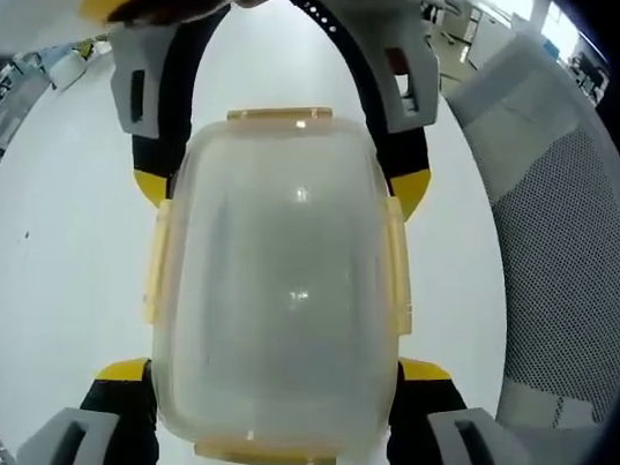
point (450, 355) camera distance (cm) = 14.9
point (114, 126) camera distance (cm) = 23.3
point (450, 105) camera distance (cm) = 26.2
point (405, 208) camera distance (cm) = 12.4
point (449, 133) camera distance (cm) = 23.1
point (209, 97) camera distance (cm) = 24.0
